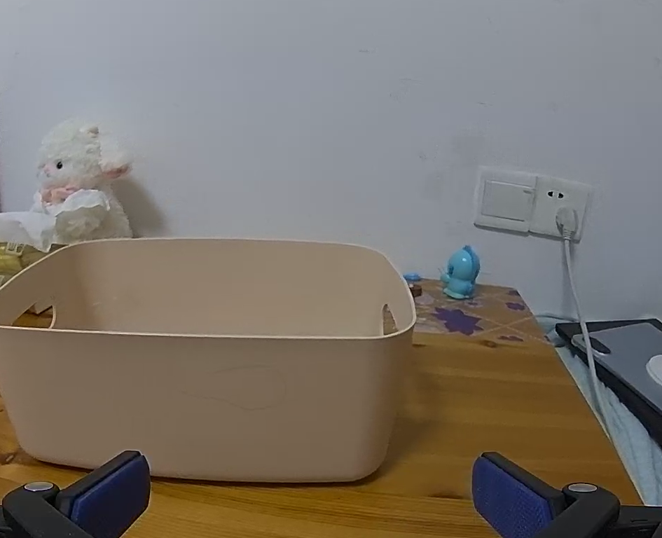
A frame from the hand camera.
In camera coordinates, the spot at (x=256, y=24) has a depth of 699 mm.
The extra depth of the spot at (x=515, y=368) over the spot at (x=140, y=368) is 245 mm.
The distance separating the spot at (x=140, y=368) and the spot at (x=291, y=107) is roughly 538 mm.
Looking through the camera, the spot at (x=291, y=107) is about 735 mm away.
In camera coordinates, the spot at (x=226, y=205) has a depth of 786 mm.
